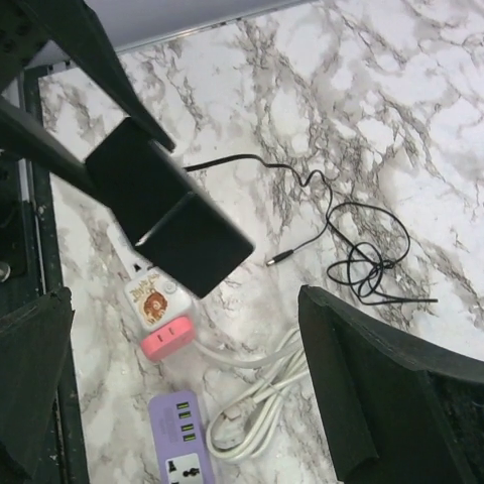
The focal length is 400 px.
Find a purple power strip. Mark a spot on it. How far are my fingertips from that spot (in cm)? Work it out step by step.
Where the fingertips would meet: pixel (187, 296), depth ≈ 14.9 cm
Purple power strip: pixel (175, 420), depth ≈ 40.9 cm
Forward = object depth - fingertip depth = 40.9 - 14.9 = 26.0 cm
Right of the fingertips ≈ -2.2 cm
Down from the fingertips ≈ 16.4 cm
Distance = √(forward² + right² + down²) = √(26.0² + (-2.2)² + 16.4²) = 30.8 cm
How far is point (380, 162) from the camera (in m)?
0.520
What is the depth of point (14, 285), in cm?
51.2
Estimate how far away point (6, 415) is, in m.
0.098
